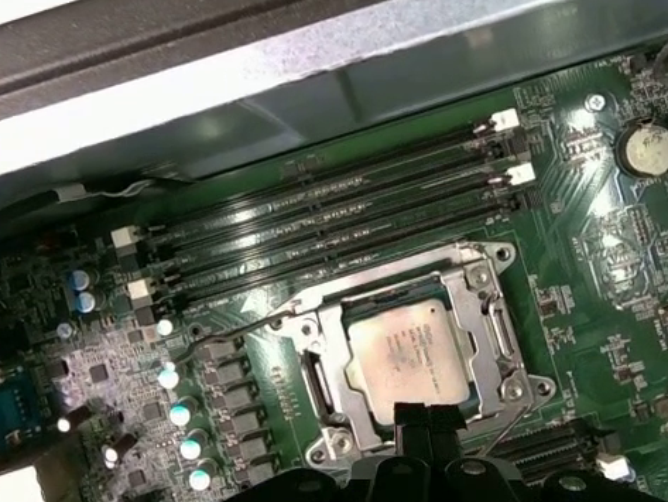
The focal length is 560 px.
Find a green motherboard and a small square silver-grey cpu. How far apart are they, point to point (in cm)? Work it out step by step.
Green motherboard: at (613, 269), depth ≈ 22.1 cm
Small square silver-grey cpu: at (411, 358), depth ≈ 21.4 cm
Offset across the image ≈ 8.7 cm
Depth offset = 22.1 − 21.4 = 0.7 cm
Total distance = √(offset across the image² + depth offset²) = √(8.7² + 0.7²) = 8.7 cm
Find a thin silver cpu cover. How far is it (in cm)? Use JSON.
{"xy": [494, 320], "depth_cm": 21.5}
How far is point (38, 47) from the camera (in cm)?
7.2
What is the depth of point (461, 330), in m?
0.215
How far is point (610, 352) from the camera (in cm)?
22.1
